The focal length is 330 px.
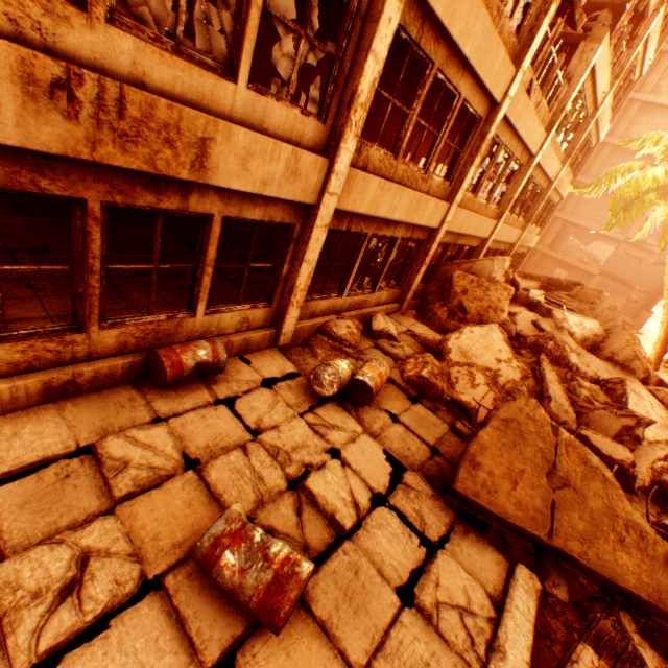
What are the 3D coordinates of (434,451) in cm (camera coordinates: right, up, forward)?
(174, -203, 577)

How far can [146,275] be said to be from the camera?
648cm

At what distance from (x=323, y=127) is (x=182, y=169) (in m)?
2.22

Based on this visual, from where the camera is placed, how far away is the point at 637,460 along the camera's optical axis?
605 cm

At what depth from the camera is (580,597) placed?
14.5 ft

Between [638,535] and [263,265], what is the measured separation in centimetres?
652

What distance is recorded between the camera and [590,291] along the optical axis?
1248cm

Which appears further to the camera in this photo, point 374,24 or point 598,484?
point 598,484

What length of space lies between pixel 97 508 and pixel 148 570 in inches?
31.7

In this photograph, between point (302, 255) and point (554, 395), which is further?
point (554, 395)

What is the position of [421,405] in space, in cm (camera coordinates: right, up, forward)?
(174, -143, 668)

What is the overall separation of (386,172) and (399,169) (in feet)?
1.34

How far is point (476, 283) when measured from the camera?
10.1 meters

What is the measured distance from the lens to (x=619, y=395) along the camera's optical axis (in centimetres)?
841

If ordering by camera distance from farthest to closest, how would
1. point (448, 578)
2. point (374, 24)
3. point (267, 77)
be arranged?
point (267, 77), point (374, 24), point (448, 578)

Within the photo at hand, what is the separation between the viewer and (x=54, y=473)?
132 inches

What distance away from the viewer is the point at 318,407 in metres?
5.51

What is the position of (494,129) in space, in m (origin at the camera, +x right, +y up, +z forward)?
(3.93, 5.01, 8.20)

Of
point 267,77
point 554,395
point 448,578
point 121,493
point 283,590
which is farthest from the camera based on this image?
point 267,77

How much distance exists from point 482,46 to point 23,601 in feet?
31.6

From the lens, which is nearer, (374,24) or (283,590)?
(283,590)

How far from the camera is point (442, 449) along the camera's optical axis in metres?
5.93

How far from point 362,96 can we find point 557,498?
6182 millimetres
